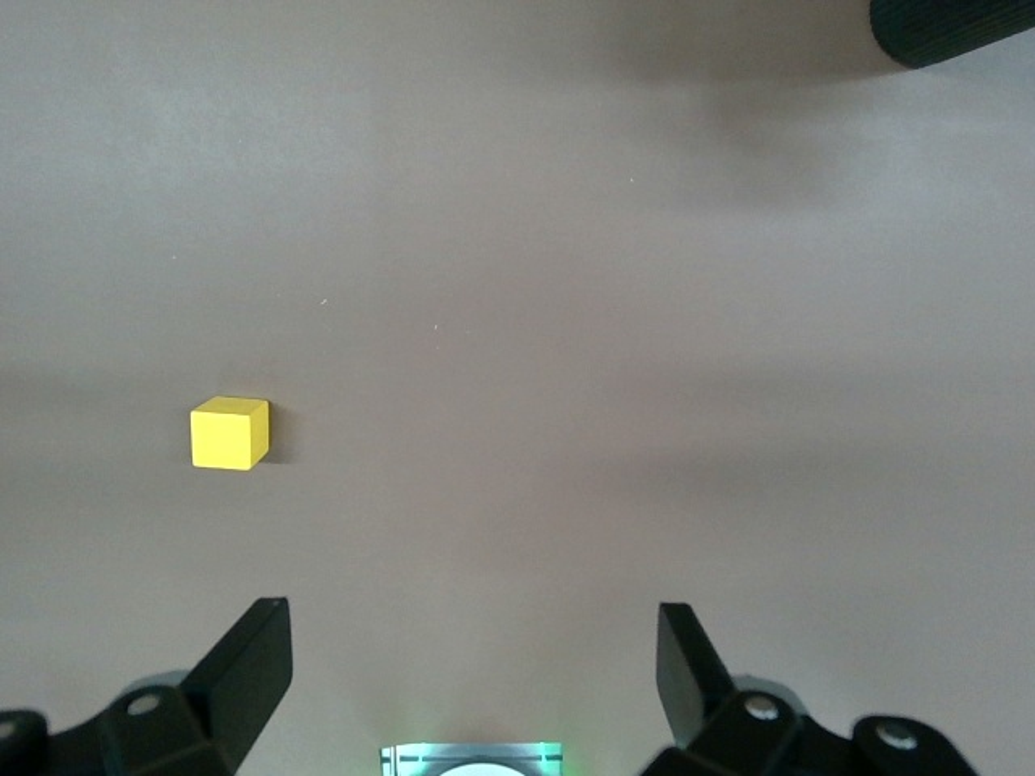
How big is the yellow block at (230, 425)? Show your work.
True size ≈ 6.3 cm
Endpoints: (230, 398), (230, 468)
Size in the image = 468 - 398 = 70 px
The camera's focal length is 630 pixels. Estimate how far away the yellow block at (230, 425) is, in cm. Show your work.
Distance from the camera = focal length * true size / size in the image = 630 * 6.3 / 70 = 56.7 cm
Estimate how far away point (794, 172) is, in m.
0.53
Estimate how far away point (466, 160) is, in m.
0.52
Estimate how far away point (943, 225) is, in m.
0.55
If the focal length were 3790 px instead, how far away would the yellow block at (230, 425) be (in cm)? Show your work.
Distance from the camera = focal length * true size / size in the image = 3790 * 6.3 / 70 = 341.1 cm
